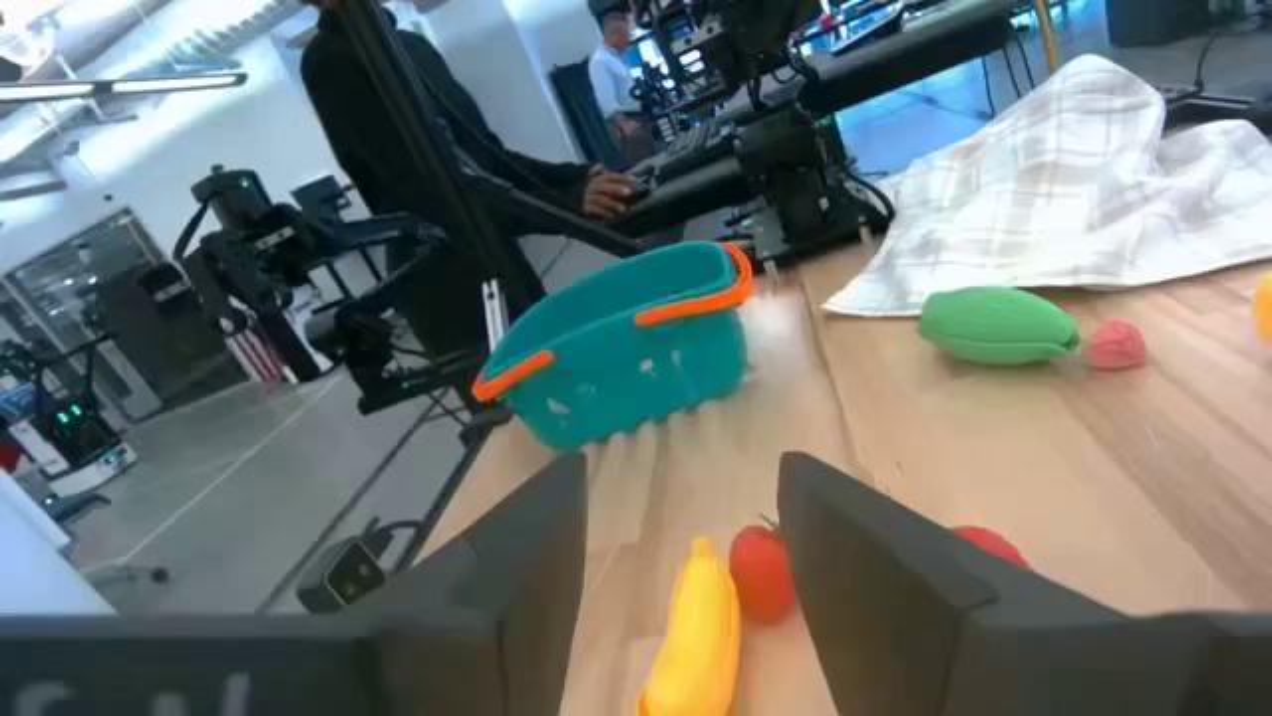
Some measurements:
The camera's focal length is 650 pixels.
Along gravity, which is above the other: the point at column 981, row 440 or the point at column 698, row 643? It's the point at column 698, row 643.
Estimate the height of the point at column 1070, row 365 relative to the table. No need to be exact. Its height is 0 cm.
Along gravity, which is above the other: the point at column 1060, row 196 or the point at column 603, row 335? It's the point at column 603, row 335.
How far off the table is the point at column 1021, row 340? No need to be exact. Its height is 2 cm.
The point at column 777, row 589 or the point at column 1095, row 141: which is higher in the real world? The point at column 1095, row 141 is higher.
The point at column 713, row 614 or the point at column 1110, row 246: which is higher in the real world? The point at column 713, row 614 is higher.
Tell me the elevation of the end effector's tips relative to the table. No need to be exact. The tips are 19 cm up.
